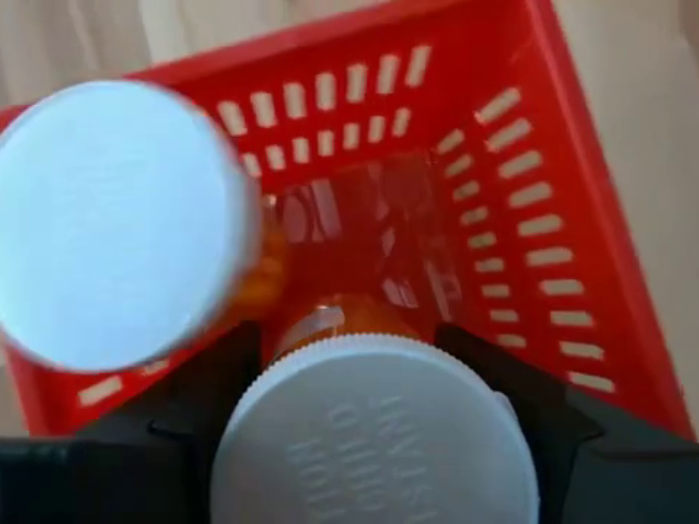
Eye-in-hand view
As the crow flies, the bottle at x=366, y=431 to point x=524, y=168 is 3 in.
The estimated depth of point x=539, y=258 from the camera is 4 in.
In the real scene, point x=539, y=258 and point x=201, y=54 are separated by 3 in, point to point.
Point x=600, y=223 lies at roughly 4 in from the camera.
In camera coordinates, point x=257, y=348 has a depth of 4 in.
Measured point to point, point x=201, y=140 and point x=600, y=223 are 3 in apart.
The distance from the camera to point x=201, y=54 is 3 in.
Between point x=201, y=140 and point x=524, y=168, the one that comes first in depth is point x=201, y=140.
